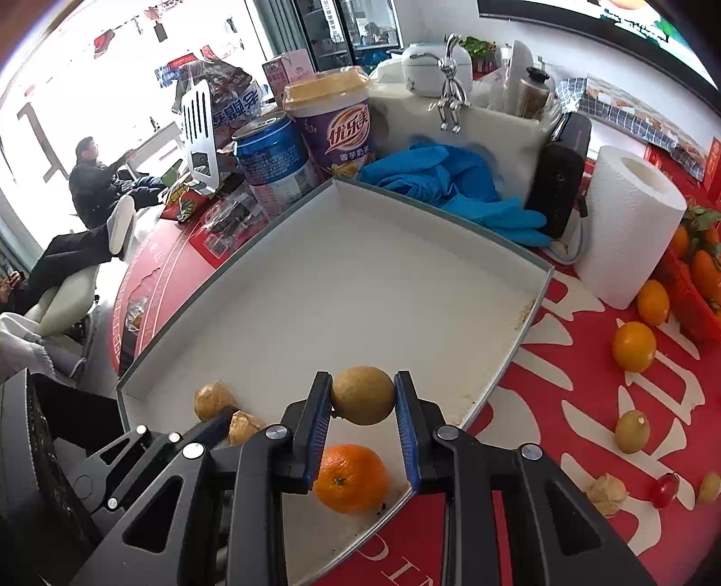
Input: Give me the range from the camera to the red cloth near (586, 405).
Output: 124 millimetres
